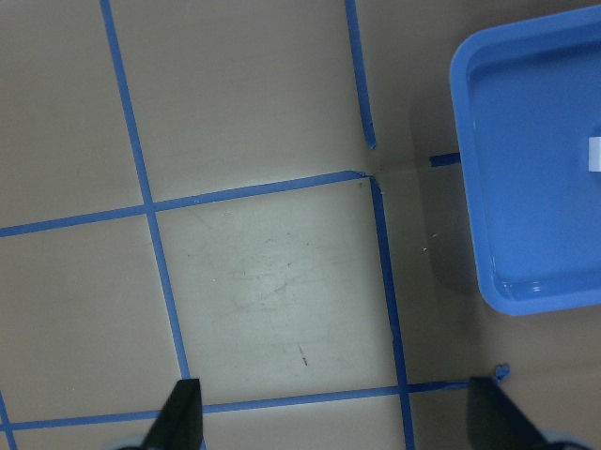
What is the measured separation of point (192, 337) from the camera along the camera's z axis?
0.49m

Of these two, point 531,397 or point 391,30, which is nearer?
point 391,30

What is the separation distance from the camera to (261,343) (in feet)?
1.58

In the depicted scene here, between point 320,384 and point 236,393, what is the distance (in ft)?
0.32

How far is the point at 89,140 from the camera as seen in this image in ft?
1.52

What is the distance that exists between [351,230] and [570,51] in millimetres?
263

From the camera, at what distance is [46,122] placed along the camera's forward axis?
0.47 m

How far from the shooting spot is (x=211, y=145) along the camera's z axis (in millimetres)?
452

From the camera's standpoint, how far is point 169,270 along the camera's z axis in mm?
479

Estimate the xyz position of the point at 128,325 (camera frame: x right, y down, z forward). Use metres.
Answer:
(-0.199, 0.113, 0.495)

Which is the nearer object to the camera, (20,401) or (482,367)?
(482,367)

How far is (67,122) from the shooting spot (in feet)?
1.52

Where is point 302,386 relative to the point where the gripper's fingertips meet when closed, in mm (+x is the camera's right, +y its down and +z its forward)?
(-13, 122, 327)

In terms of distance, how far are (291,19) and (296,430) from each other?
1.449 ft

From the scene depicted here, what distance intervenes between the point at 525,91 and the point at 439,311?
0.763ft

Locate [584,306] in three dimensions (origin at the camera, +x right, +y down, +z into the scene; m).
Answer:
(0.266, 0.075, 0.410)

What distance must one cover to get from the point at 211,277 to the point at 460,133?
0.29 meters

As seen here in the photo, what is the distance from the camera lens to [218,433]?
1.664 ft

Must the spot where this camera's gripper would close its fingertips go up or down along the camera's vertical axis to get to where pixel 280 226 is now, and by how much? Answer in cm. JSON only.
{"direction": "up", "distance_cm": 5.8}

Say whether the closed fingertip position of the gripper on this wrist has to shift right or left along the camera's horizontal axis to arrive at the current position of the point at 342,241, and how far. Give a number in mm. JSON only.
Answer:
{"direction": "right", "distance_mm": 29}

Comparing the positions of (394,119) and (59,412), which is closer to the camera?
(394,119)

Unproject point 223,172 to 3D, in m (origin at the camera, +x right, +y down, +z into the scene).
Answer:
(-0.084, -0.057, 0.455)

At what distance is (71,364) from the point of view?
51.1cm

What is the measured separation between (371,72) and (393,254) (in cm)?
18.4

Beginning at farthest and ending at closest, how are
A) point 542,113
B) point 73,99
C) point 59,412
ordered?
point 59,412
point 73,99
point 542,113

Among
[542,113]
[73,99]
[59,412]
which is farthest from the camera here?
[59,412]

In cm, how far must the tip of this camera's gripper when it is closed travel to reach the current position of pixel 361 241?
30.0
